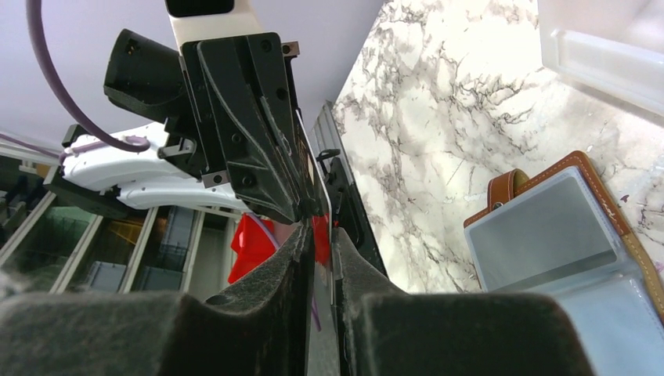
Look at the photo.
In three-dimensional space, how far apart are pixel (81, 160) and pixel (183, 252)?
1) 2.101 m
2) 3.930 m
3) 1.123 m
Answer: 1
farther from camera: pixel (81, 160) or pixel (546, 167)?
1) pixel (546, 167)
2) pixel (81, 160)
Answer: 2
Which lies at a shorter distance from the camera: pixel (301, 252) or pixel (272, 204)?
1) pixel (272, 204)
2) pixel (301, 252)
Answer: 2
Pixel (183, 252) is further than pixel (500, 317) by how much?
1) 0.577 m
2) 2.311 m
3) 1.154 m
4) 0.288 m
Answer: 2
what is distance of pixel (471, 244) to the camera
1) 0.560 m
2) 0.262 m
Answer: 2
